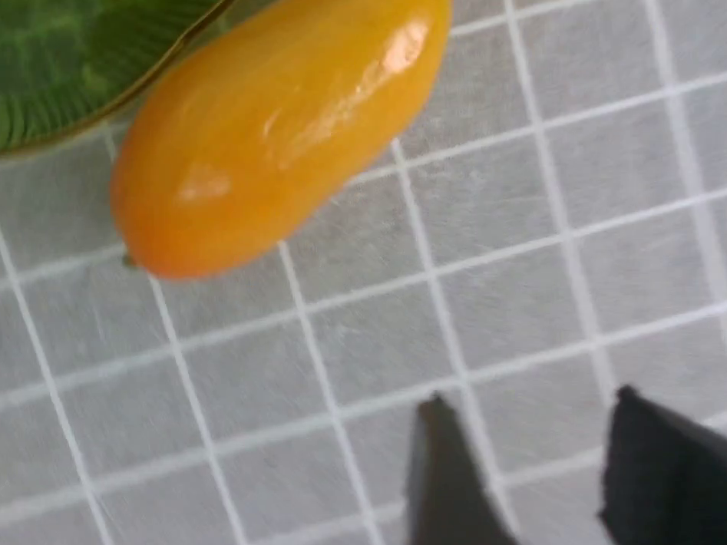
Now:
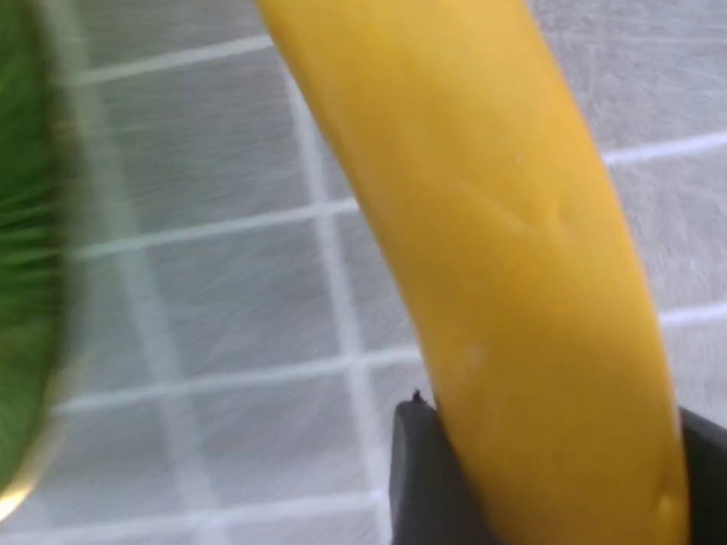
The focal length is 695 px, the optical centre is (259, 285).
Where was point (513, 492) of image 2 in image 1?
out of view
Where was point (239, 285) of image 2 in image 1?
out of view
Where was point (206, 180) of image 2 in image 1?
out of view
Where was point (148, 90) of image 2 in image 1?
out of view
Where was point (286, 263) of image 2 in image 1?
out of view
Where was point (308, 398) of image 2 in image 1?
out of view
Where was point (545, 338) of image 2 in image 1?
out of view
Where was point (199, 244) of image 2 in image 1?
out of view
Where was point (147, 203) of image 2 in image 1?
out of view
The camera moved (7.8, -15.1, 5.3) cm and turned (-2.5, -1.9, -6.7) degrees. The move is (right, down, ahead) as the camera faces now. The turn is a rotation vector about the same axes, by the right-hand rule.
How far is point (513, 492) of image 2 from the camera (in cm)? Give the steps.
Match in image 1: out of view, so can't triangulate
Depth ≈ 8.0 cm
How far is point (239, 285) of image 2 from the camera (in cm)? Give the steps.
Match in image 1: out of view, so can't triangulate
Depth ≈ 19.4 cm
